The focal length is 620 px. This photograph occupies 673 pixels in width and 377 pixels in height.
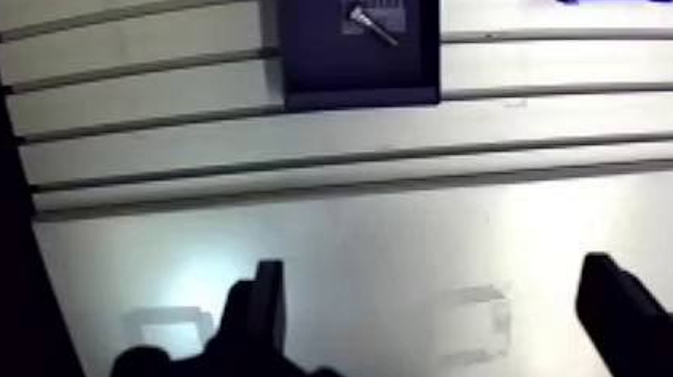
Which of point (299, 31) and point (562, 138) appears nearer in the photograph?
point (299, 31)

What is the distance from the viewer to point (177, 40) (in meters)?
0.49

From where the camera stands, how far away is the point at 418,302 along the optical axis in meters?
0.58

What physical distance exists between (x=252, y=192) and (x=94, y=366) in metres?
0.27

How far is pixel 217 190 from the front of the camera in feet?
1.79

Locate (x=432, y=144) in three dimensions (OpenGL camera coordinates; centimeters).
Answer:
(8.4, 3.8, -52.8)

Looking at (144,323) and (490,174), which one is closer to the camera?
(490,174)

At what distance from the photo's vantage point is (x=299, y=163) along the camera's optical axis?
53.8 centimetres

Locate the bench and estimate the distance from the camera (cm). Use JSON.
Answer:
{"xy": [452, 200], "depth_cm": 54.0}

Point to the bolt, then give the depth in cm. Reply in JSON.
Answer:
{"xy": [372, 24], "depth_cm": 47.1}

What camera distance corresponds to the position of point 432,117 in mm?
518

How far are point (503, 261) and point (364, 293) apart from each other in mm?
136

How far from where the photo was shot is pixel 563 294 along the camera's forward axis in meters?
0.59

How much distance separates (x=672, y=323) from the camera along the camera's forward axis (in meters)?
0.12

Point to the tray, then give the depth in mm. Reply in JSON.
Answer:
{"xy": [322, 69], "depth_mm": 494}

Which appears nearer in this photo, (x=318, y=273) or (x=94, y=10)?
(x=94, y=10)

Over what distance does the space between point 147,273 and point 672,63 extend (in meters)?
0.53

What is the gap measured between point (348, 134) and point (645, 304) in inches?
15.78

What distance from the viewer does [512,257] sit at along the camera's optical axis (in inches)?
22.26

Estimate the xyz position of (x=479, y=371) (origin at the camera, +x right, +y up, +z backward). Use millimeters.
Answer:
(152, -193, -618)
